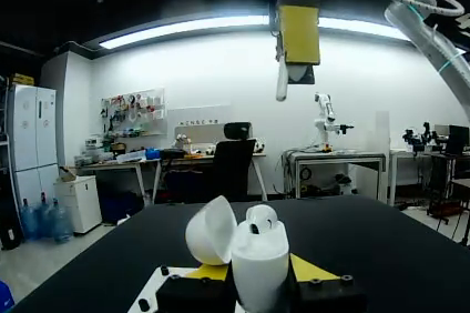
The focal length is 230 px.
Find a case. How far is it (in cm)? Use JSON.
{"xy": [256, 266], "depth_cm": 9.9}
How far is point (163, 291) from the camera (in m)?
0.078
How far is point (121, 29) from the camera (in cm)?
242.8
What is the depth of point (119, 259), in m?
0.325
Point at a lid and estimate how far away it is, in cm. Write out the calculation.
Location: (211, 230)
Edge pixels: (187, 225), (233, 234)
Size in the image = √((233 − 187)² + (234 − 225)²) = 47 px
Actual size ≈ 2.4 cm
Depth = focal length × actual size / size in the image = 230 × 2.4 / 47 = 11.7 cm
